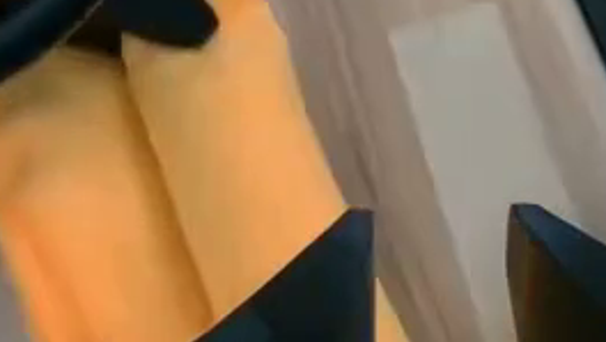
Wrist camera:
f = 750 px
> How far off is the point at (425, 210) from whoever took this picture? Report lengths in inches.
7.9 in
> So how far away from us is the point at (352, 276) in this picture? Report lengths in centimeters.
8.3 cm
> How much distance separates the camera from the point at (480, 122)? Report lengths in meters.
0.207 m
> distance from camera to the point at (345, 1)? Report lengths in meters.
0.226 m
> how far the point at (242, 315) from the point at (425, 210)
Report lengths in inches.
5.3 in
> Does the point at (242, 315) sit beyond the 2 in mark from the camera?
Yes
